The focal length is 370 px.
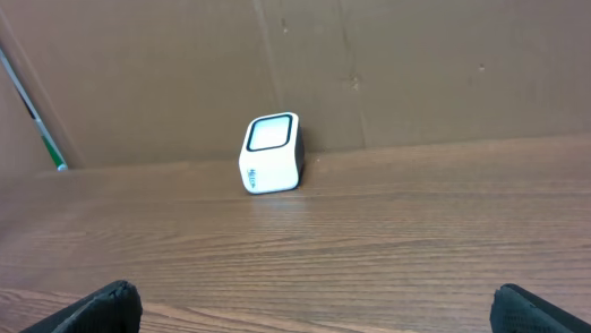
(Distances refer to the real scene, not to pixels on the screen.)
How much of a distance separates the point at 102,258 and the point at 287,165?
287mm

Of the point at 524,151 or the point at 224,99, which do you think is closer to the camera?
the point at 524,151

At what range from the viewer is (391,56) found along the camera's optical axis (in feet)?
1.863

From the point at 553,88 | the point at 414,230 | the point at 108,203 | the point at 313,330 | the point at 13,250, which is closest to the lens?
the point at 313,330

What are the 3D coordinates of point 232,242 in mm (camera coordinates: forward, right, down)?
(479, -80, 98)

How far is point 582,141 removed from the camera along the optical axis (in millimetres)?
493

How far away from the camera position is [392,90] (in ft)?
1.942

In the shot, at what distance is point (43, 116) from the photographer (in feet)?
3.198

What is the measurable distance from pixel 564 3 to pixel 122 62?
2.560ft

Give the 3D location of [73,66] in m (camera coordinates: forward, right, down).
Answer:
(0.846, -0.495, -0.224)

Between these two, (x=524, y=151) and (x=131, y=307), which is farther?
(x=524, y=151)

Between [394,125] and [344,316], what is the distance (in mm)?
378

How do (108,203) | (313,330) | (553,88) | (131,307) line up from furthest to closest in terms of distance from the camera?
(108,203), (553,88), (313,330), (131,307)

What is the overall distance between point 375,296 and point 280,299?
9.4 cm

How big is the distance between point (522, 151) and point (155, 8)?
0.668m

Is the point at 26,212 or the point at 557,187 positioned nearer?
the point at 557,187

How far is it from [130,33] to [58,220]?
1.239 ft

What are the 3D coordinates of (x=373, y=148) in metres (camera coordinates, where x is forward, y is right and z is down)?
(0.645, 0.139, -0.031)

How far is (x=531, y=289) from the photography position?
0.980ft

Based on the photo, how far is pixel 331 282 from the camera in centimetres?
36.9

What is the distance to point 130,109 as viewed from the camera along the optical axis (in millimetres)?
837

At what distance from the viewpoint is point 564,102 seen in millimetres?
506

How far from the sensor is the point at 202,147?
808mm
